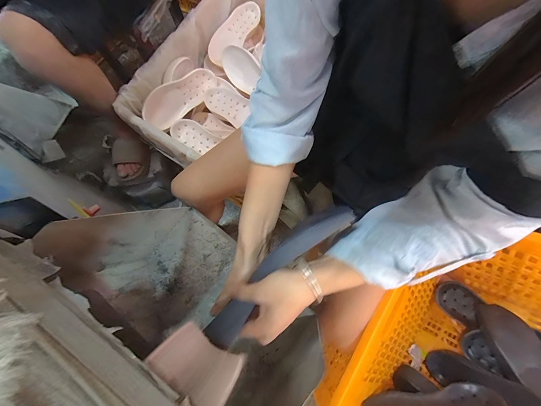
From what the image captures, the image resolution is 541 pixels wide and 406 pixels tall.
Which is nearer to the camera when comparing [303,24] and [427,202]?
[303,24]

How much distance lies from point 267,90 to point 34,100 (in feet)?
2.105

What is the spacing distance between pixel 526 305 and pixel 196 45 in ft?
3.922

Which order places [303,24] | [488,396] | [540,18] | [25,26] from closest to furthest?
[540,18], [303,24], [25,26], [488,396]

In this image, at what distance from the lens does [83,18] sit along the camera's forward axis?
515 mm

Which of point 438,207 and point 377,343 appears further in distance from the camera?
point 377,343

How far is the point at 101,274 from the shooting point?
0.495m

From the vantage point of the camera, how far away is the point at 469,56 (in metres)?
0.186

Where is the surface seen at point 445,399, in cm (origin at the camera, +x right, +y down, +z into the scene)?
(39.0, 43.7, 56.2)

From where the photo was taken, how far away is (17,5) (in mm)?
458

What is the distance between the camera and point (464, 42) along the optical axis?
181 millimetres

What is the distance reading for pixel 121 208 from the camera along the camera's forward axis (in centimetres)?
92.0

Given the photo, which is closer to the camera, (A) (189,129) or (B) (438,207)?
(B) (438,207)

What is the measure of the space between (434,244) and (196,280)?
1.742 ft

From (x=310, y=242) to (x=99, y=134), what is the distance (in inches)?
47.95

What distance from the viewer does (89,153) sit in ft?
3.544

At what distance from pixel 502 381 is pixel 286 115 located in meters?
0.747

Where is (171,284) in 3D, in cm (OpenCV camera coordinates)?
(-24.5, 20.1, 62.7)

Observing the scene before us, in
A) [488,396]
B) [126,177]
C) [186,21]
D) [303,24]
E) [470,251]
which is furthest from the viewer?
[126,177]

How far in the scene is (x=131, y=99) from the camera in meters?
0.733

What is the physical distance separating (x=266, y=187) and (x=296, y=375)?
0.334m

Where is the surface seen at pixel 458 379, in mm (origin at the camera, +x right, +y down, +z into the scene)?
(463, 436, 622)

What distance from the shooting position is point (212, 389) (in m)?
0.213
